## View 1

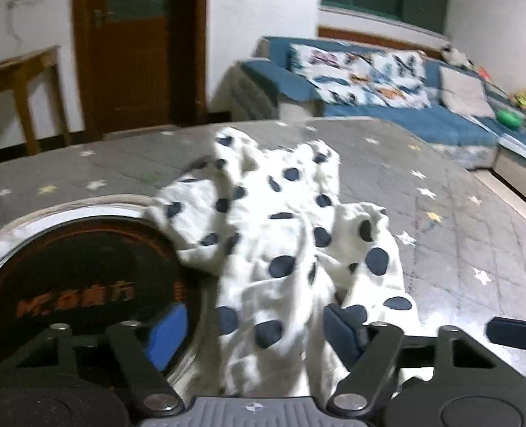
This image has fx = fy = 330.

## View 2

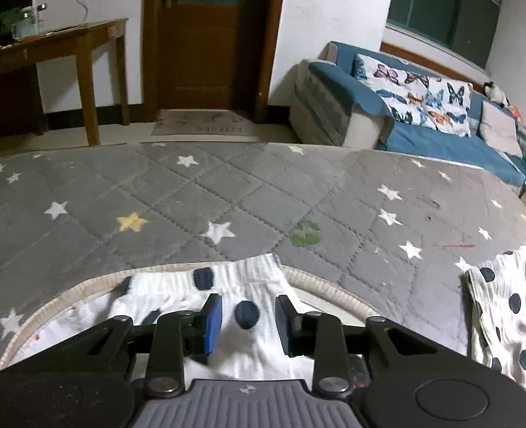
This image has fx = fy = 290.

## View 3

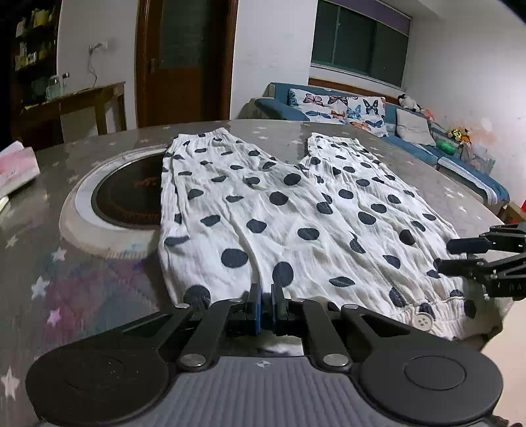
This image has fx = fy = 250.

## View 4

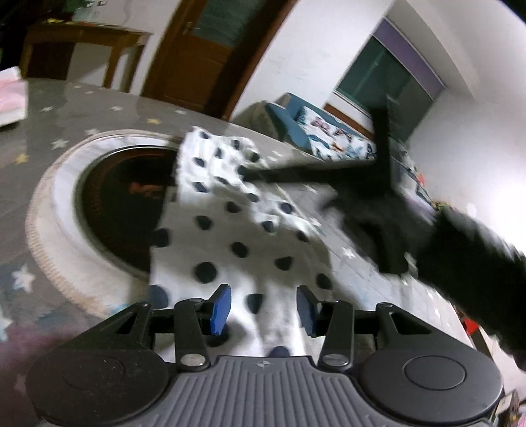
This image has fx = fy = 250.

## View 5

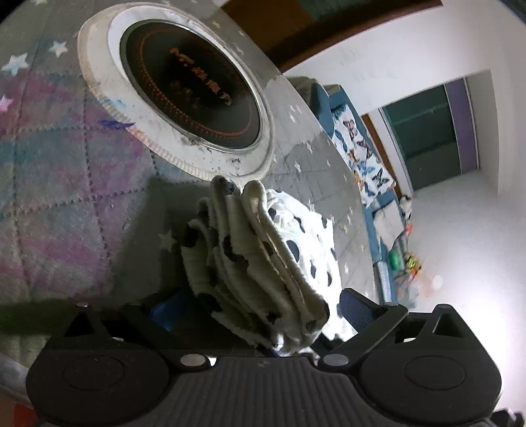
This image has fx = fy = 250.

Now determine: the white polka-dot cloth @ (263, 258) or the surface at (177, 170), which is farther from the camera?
surface at (177, 170)
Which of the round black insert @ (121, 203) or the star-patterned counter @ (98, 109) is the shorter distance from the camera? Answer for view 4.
round black insert
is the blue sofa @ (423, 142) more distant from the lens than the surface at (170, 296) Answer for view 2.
yes
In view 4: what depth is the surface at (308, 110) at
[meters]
1.98
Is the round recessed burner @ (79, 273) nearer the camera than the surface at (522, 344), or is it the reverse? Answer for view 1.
surface at (522, 344)
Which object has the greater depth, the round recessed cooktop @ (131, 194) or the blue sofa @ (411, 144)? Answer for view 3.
blue sofa
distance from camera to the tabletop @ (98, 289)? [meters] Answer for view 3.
0.16
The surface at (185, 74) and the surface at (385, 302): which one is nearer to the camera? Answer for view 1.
surface at (385, 302)
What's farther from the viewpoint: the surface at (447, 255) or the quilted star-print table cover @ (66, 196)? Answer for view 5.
surface at (447, 255)
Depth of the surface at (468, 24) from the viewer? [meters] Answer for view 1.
2.52
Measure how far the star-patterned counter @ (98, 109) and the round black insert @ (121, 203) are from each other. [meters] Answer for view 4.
0.27
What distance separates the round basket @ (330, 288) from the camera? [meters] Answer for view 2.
0.18
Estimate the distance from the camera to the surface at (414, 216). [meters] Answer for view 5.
3.25
